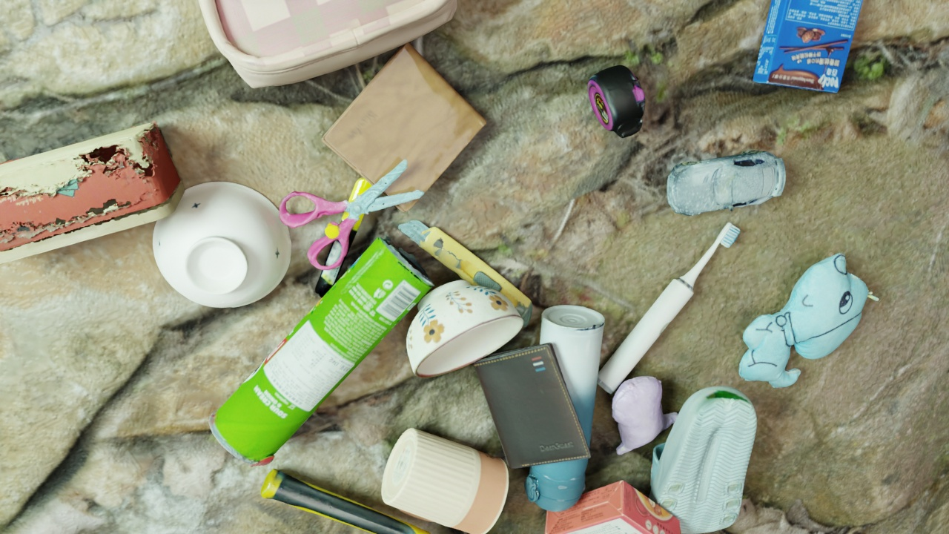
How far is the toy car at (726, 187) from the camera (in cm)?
69.1
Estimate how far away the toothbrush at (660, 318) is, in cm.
72.6
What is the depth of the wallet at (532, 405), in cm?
68.4
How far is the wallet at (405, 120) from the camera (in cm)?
60.3
